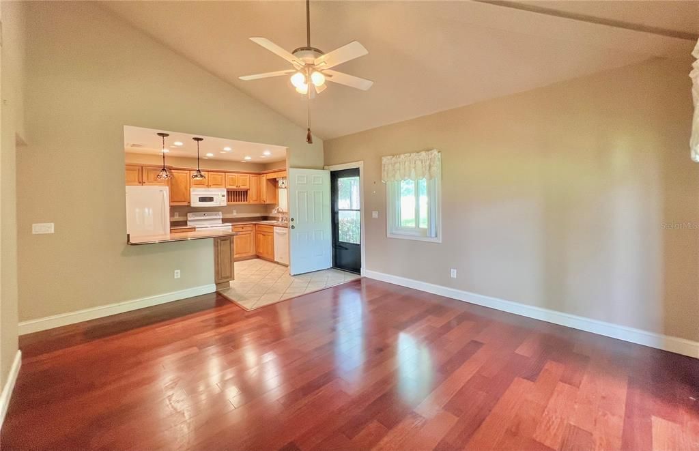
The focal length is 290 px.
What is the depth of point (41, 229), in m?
3.223
